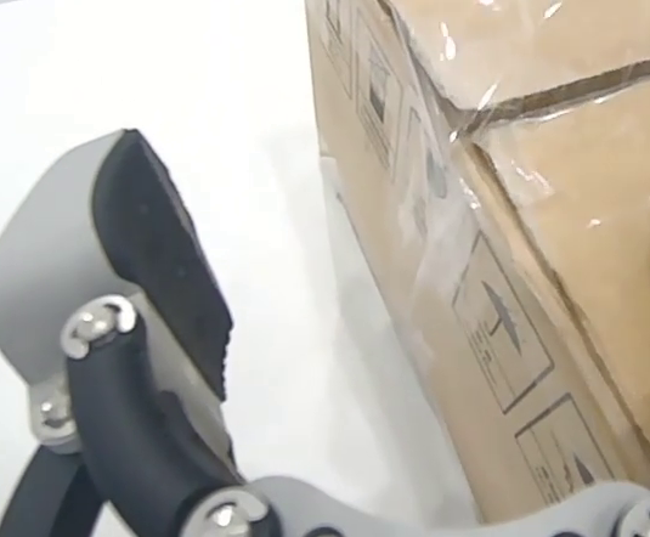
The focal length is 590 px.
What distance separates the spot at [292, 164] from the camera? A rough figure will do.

~32 cm.

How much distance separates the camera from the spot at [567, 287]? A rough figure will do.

~11 cm.

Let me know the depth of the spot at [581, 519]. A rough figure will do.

~6 cm.

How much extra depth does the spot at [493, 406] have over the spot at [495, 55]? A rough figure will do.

~4 cm.

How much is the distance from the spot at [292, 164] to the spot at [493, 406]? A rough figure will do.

~19 cm.

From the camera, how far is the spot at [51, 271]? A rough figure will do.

~9 cm.

